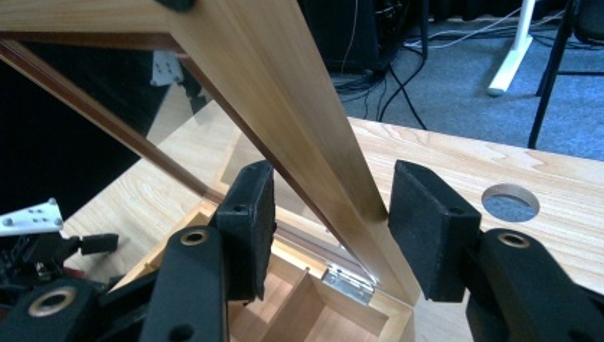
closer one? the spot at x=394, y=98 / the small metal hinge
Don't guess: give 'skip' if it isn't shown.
small metal hinge
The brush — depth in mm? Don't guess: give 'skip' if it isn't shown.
skip
